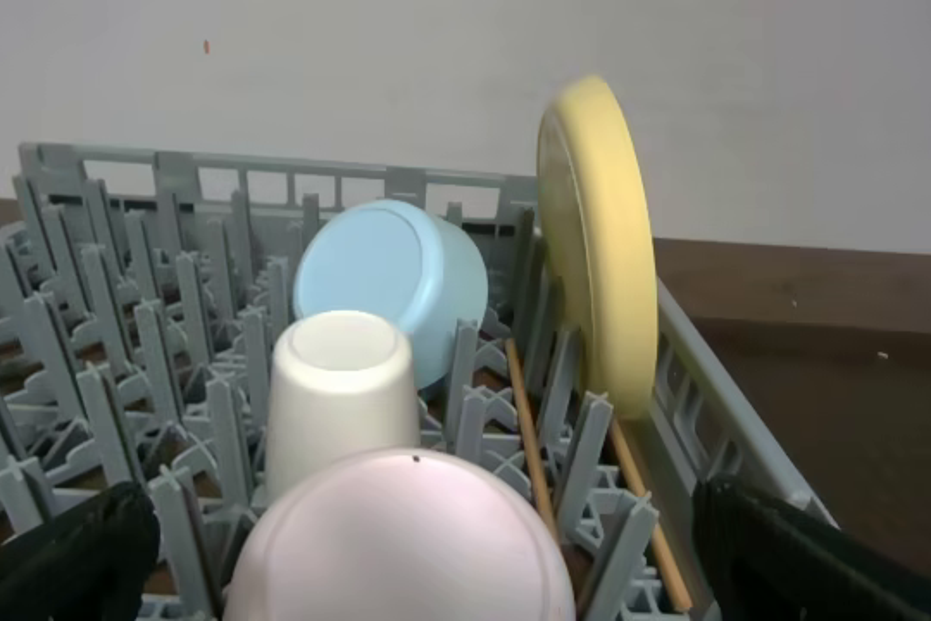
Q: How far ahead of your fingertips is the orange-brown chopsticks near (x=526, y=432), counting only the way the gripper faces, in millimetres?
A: About 195 millimetres.
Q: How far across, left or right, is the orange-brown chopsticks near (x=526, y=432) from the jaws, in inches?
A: About 2.6 inches to the right.
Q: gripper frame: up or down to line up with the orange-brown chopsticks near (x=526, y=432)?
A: Shift down.
